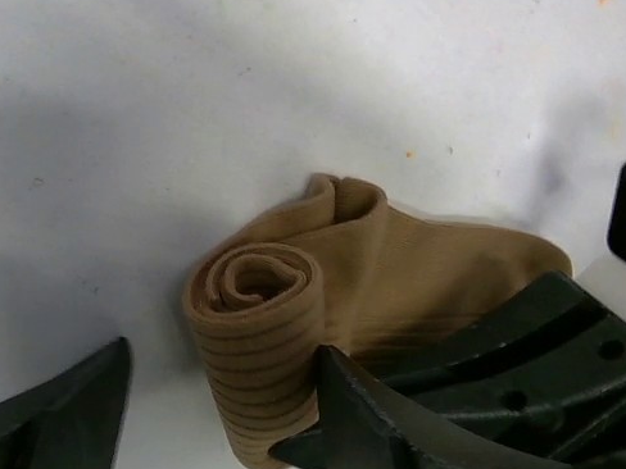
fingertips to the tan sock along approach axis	3.2 cm
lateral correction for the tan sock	right 3.7 cm
